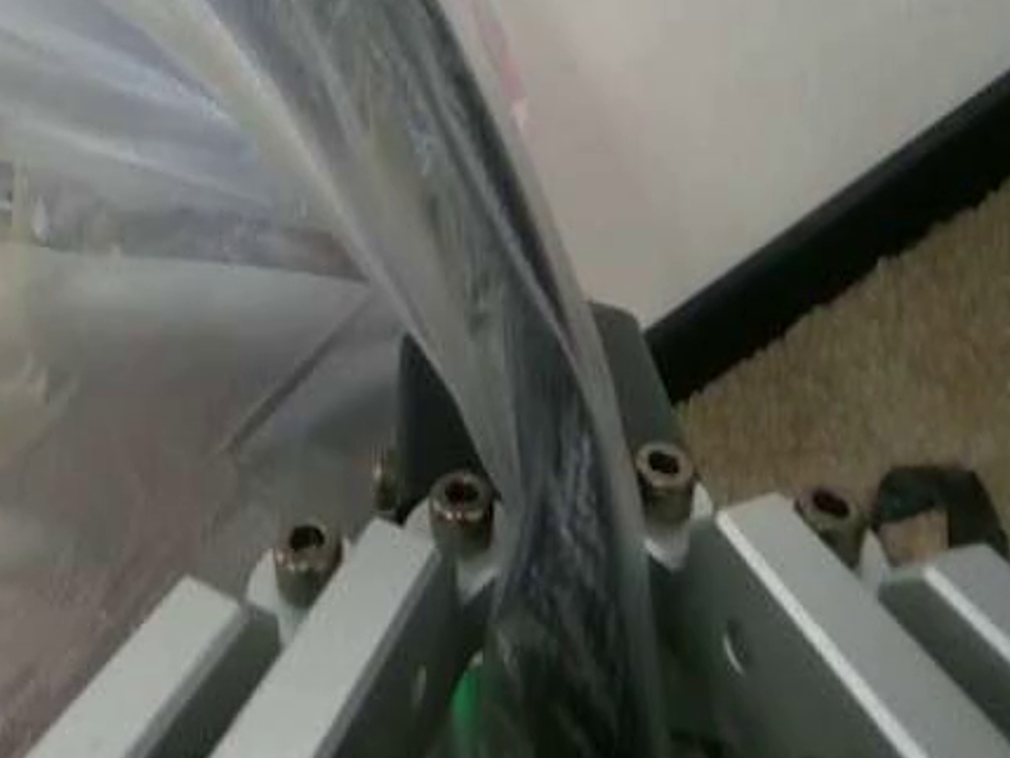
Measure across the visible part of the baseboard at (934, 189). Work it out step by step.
Real size ≈ 4.5 cm
Edges: (904, 146), (953, 216)
Size in the image = √((953 − 904)² + (216 − 146)²) = 85 px
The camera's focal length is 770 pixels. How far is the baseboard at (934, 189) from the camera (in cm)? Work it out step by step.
Distance = focal length × real size ÷ size in the image = 770 × 4.5 ÷ 85 = 40.8 cm
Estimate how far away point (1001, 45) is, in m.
0.398
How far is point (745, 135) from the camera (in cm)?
41.3
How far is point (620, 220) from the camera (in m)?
0.432
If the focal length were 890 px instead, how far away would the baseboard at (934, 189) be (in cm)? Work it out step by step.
Distance = focal length × real size ÷ size in the image = 890 × 4.5 ÷ 85 = 47.1 cm
